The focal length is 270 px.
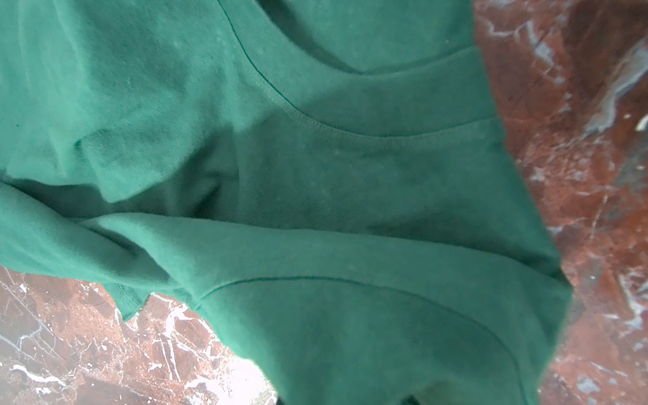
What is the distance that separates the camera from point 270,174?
136 mm

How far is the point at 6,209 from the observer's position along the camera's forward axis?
0.199 metres

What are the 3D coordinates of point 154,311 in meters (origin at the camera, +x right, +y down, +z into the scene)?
(-0.140, 0.084, 0.223)

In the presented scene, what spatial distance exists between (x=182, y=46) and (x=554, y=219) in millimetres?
183

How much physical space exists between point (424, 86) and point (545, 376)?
142mm

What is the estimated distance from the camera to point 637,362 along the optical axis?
0.412 feet

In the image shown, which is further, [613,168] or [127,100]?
[127,100]

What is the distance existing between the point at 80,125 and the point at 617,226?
0.257 metres

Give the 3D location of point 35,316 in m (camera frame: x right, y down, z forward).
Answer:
(-0.321, 0.119, 0.294)

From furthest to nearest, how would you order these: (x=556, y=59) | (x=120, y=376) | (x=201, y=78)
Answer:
1. (x=120, y=376)
2. (x=201, y=78)
3. (x=556, y=59)

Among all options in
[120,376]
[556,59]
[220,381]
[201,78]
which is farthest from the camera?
[120,376]

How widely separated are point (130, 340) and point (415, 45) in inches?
12.13

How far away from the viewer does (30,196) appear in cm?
20.5

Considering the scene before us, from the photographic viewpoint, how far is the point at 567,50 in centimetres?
10.6

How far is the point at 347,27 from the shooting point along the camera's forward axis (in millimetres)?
114

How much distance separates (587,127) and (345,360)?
12.4 cm

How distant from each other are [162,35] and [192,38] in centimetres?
1.4

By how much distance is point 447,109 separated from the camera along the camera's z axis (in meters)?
0.119

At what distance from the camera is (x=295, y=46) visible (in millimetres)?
117

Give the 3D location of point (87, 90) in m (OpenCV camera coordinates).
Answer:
(-0.116, -0.052, 0.128)

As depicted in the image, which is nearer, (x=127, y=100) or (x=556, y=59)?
(x=556, y=59)

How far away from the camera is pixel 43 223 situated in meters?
0.186

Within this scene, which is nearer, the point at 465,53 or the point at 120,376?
the point at 465,53
